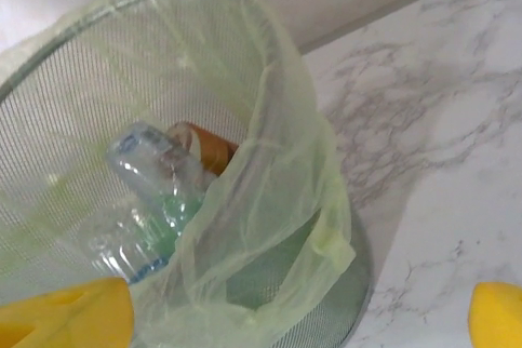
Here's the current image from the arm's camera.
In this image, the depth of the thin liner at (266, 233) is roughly 19.4 centimetres.
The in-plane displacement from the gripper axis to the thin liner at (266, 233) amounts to 1.6 centimetres left and 4.9 centimetres down.
